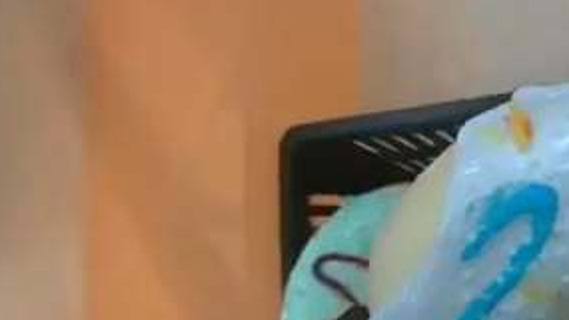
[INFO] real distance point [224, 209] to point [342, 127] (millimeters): 117
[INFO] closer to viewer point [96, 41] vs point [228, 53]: point [228, 53]
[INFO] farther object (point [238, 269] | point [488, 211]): point [238, 269]
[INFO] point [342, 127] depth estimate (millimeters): 191
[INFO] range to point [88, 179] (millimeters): 360
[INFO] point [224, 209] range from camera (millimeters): 296
